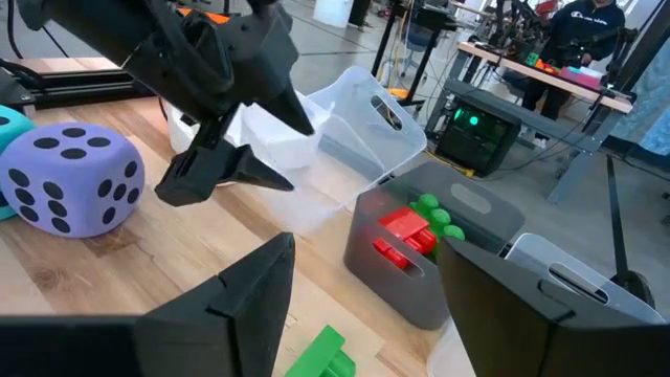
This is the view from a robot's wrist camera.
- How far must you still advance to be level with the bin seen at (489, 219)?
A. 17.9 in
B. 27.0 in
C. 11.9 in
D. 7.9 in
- C
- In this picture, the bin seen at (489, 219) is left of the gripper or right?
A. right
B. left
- A
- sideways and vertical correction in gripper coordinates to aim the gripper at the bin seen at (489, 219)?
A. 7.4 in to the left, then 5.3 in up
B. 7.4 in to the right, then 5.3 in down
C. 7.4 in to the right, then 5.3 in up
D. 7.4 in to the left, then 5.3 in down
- B
